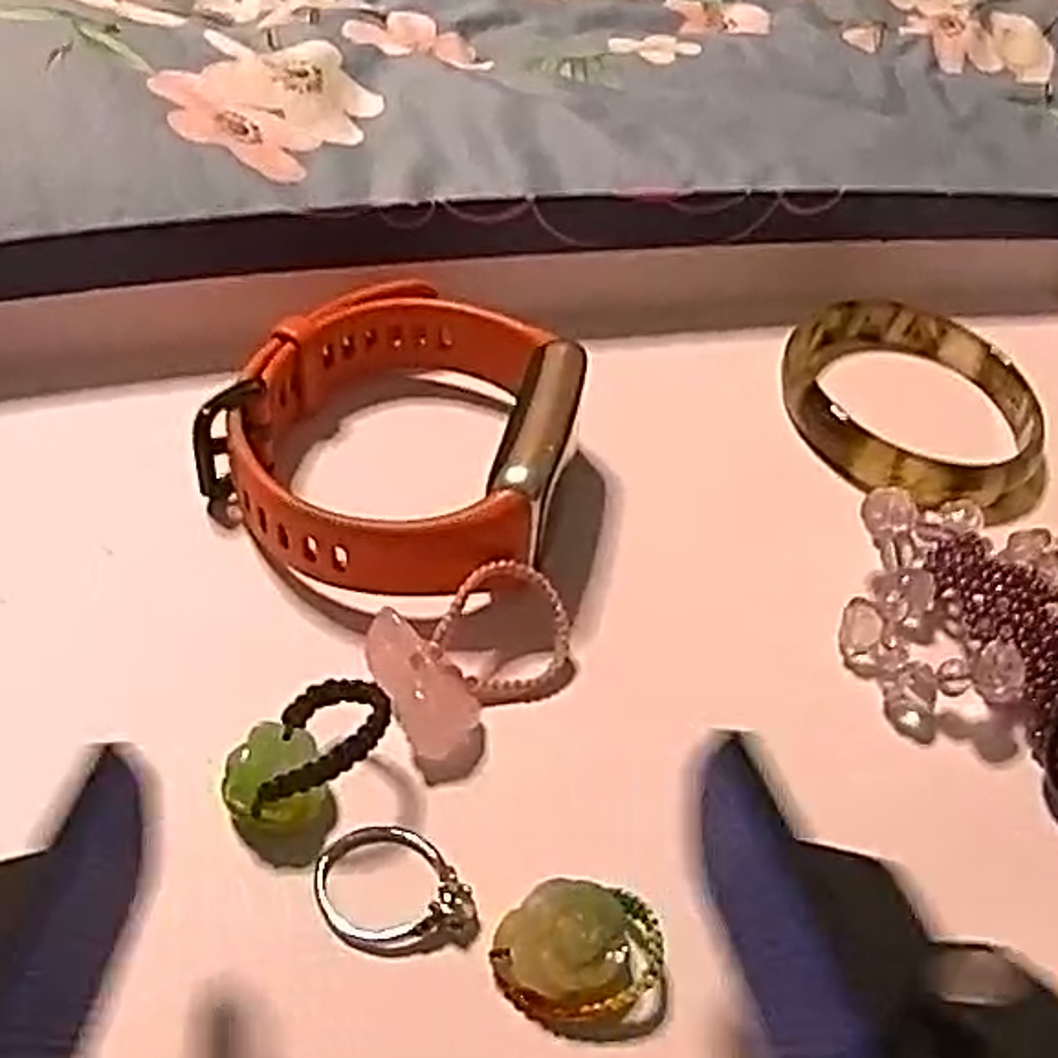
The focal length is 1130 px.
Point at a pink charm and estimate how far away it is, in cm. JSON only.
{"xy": [431, 701], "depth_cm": 16.5}
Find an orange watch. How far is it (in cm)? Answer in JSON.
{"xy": [391, 329], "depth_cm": 22.0}
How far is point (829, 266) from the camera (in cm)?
25.1
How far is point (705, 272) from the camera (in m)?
0.245
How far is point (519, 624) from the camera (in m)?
0.186
